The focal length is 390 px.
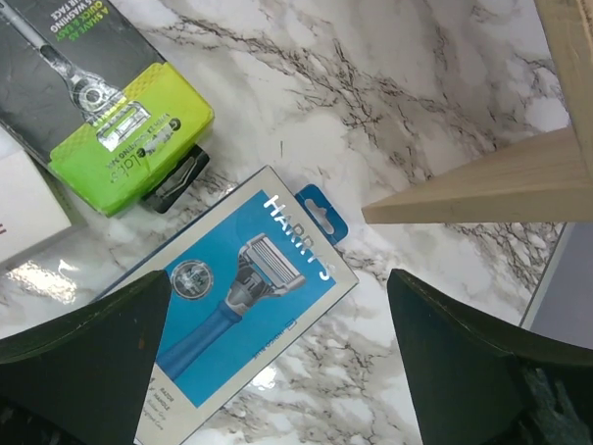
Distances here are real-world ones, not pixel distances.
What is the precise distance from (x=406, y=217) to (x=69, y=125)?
22.3cm

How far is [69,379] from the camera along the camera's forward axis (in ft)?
0.267

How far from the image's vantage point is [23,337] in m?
0.084

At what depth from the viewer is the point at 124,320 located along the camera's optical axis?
0.109 metres

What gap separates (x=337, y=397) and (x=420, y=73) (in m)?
0.298

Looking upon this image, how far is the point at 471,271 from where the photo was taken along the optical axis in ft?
1.194

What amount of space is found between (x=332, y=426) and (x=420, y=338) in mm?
256

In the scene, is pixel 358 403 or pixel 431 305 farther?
pixel 358 403

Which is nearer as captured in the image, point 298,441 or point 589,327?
point 298,441

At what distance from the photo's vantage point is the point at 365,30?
0.337m

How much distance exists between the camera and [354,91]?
33.4 cm

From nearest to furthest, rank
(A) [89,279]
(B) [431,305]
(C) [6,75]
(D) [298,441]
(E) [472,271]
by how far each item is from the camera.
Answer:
(B) [431,305] → (C) [6,75] → (A) [89,279] → (D) [298,441] → (E) [472,271]

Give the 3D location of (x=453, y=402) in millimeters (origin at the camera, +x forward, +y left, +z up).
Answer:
(90, -37, -43)

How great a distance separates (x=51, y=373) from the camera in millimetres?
76

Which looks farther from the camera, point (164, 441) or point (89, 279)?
point (89, 279)

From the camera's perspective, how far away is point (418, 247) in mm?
349

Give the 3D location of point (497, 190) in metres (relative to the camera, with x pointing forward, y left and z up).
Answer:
(0.187, -0.098, 0.015)

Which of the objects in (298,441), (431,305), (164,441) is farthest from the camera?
(298,441)

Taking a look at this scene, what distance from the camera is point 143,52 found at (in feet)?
0.785

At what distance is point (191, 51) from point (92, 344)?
0.870ft

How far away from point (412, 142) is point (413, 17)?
0.114 metres

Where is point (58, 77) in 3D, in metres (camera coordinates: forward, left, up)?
(0.226, 0.142, 0.086)

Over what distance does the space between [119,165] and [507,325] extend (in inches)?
8.81
